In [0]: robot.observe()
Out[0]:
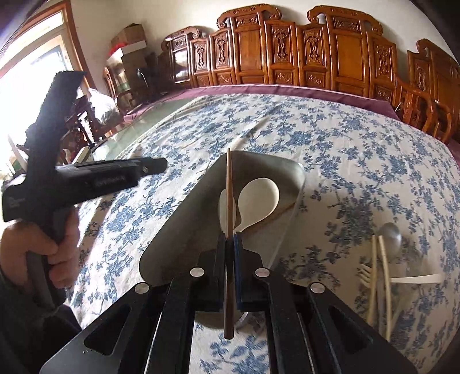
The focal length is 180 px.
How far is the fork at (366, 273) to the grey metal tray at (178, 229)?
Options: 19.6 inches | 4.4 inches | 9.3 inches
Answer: 9.3 inches
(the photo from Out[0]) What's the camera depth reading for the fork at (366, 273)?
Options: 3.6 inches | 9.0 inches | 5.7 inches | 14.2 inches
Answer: 5.7 inches
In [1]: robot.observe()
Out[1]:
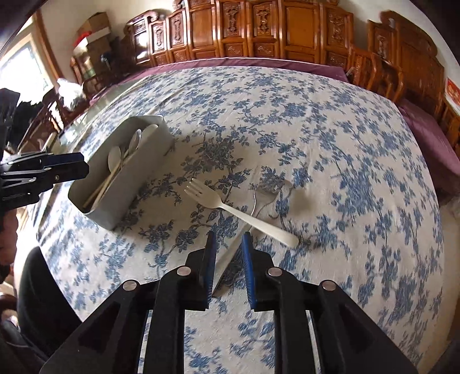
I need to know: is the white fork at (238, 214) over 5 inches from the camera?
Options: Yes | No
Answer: Yes
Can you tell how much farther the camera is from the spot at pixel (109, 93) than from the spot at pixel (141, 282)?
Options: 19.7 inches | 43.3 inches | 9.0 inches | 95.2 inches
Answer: 19.7 inches
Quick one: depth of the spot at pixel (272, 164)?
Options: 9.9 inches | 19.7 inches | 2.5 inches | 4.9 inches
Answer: 9.9 inches
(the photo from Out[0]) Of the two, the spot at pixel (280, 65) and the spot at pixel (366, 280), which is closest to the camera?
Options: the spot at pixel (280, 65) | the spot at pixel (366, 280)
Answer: the spot at pixel (366, 280)
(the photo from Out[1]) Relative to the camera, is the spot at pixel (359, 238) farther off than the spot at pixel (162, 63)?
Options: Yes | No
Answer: No
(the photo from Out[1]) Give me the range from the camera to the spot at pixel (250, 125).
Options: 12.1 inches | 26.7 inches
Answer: 12.1 inches
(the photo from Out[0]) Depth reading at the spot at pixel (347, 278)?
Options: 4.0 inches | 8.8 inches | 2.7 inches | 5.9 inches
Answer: 5.9 inches
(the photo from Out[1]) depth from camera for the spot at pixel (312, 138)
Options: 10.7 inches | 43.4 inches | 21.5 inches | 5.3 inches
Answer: 10.7 inches
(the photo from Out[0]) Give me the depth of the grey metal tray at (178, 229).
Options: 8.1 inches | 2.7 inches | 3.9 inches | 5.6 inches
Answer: 8.1 inches
